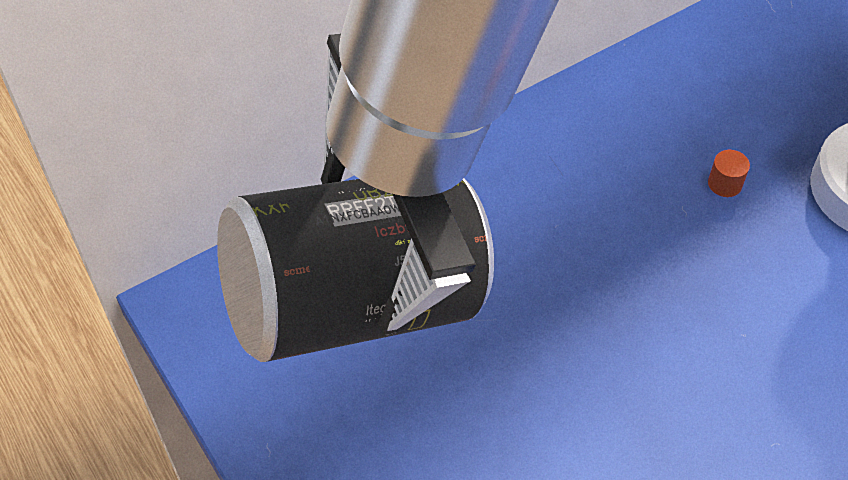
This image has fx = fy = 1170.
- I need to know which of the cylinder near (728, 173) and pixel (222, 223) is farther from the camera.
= cylinder near (728, 173)
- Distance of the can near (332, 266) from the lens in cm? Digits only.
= 49.6
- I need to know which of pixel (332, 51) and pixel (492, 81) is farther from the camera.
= pixel (332, 51)
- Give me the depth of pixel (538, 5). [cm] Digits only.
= 37.8
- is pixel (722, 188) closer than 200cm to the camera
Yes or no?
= Yes.
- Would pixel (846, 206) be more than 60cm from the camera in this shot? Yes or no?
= Yes.
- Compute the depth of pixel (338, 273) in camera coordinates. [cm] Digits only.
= 49.7
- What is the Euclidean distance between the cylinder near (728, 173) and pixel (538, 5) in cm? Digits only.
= 57.3
